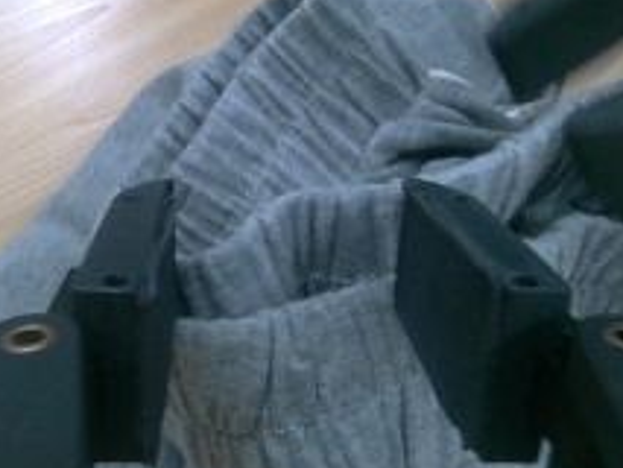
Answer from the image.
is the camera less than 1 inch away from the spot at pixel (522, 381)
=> no
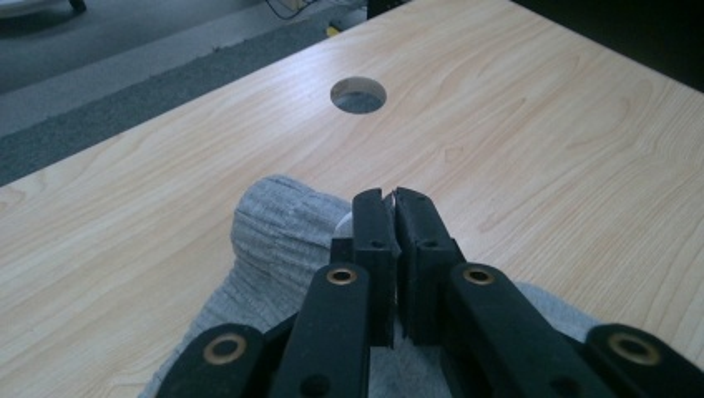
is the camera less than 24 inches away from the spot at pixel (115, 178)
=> yes
